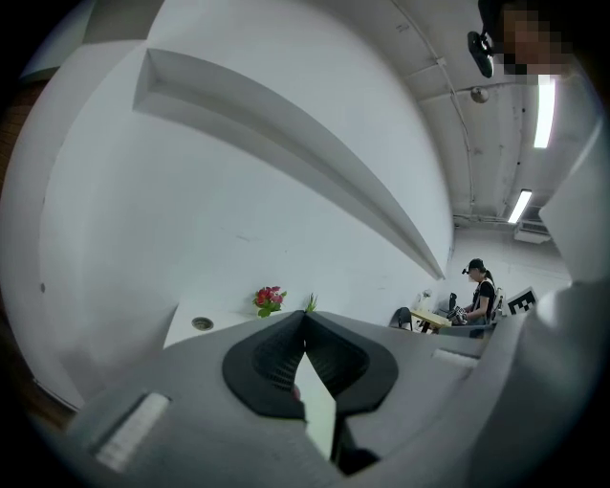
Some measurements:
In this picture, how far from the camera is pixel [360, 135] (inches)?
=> About 20.5 in from the camera.
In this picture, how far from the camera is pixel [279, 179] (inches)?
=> About 21.3 in from the camera.
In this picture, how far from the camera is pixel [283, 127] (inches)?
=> About 18.9 in from the camera.
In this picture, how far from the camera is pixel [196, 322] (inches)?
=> About 14.0 in from the camera.
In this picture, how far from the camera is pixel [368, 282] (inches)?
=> About 37.3 in from the camera.
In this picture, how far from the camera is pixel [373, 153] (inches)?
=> About 22.7 in from the camera.
